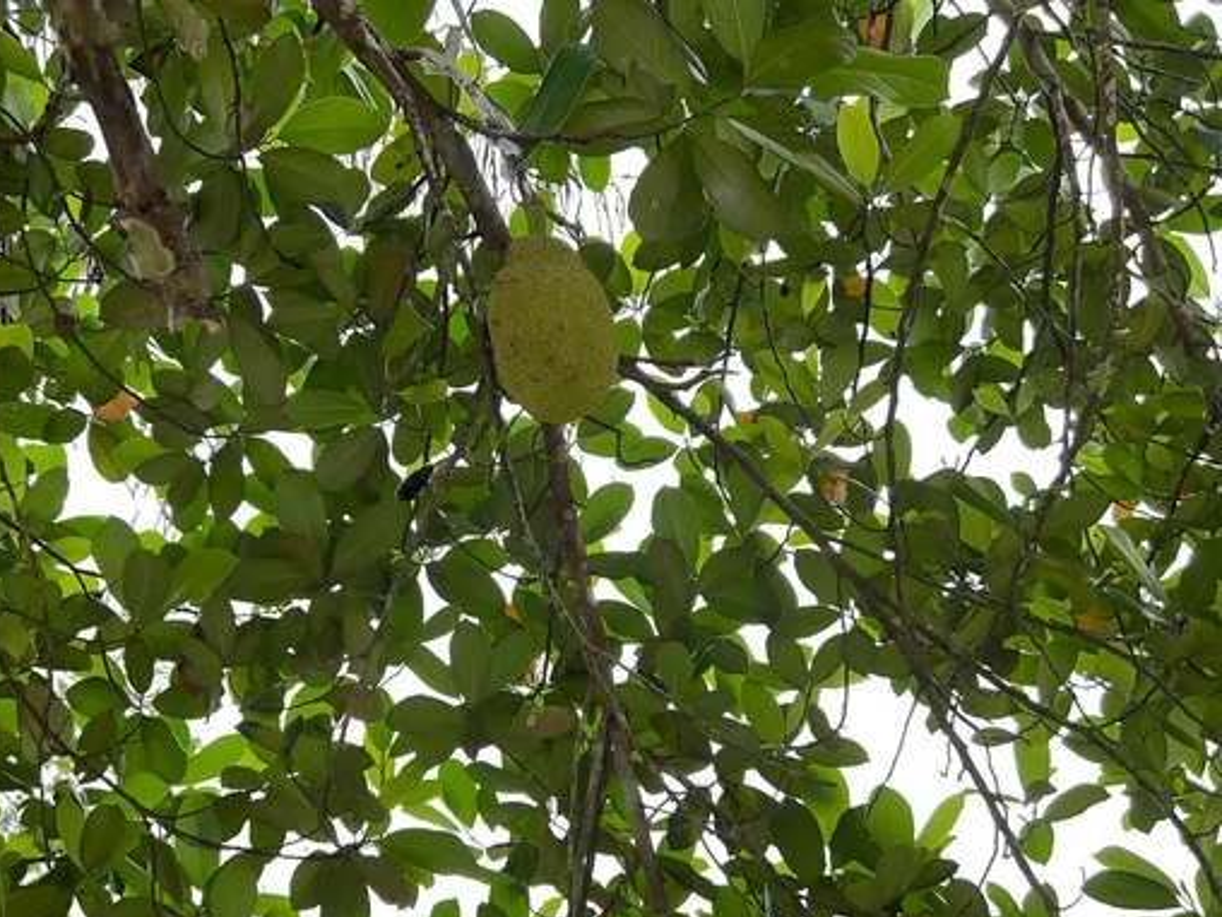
Input: What is the distance between the camera and the green leaf seen at (888, 78)? Use feet. Round it. Say it as you would aloud.
Output: seven feet
